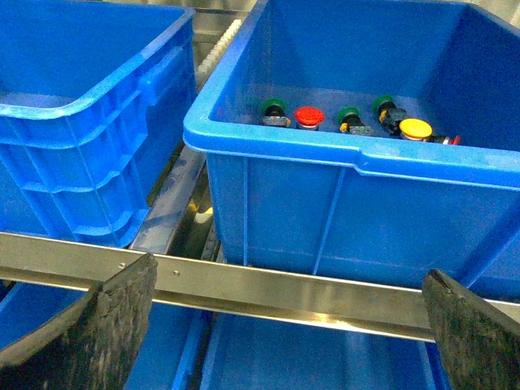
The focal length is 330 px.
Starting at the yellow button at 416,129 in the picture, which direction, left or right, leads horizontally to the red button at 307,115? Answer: left
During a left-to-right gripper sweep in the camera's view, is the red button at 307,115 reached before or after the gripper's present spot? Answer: after
